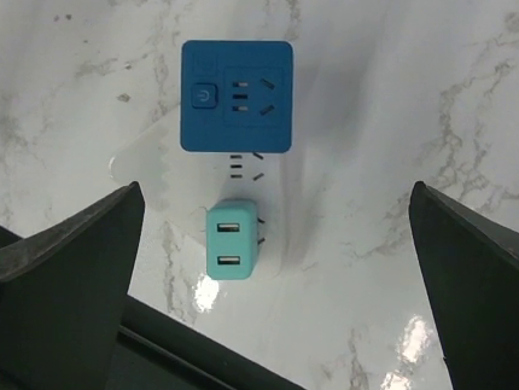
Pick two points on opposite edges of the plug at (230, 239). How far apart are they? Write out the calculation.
Actual size ≈ 2.9 cm
Edges: (206, 239), (257, 239)
Size in the image = 257 - 206 = 51 px
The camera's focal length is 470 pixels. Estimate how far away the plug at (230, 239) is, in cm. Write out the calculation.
Distance from the camera = focal length · actual size / size in the image = 470 · 2.9 / 51 = 26.7 cm
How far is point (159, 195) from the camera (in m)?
0.31
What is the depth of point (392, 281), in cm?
31.5
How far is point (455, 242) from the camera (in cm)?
11.0
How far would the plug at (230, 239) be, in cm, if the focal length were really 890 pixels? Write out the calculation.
Distance from the camera = focal length · actual size / size in the image = 890 · 2.9 / 51 = 50.6 cm
